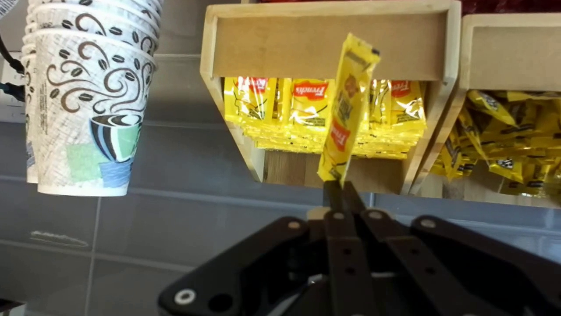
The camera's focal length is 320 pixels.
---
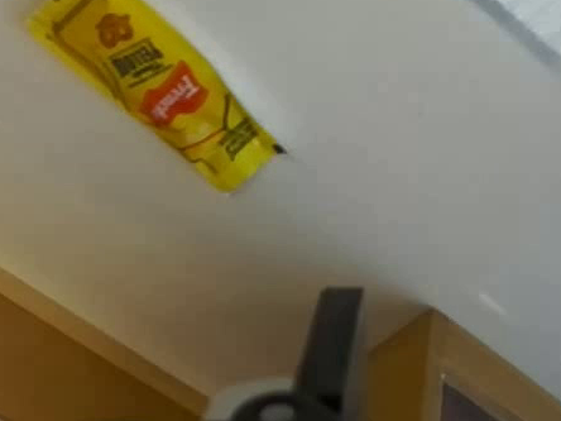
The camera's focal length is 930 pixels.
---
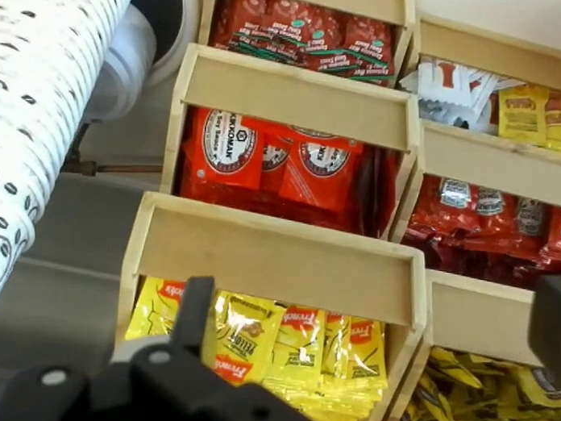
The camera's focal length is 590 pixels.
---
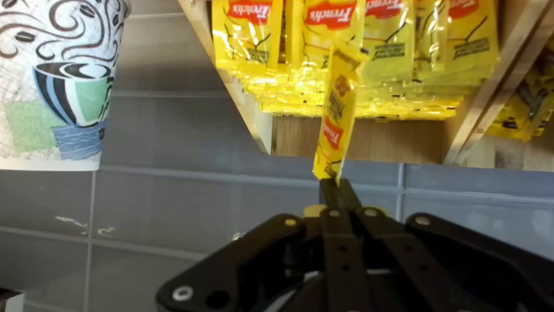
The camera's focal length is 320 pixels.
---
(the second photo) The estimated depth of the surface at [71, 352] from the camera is 36 cm.
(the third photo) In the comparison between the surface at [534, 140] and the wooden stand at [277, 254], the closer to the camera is the wooden stand at [277, 254].
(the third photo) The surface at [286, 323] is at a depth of 34 cm.
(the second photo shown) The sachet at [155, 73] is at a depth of 28 cm.
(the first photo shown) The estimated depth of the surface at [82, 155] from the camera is 23 cm.
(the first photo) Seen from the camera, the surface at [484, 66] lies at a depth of 21 cm.
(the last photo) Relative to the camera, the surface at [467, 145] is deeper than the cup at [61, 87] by 7 cm.
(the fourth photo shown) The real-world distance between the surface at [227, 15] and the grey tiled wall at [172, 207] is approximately 30 cm.
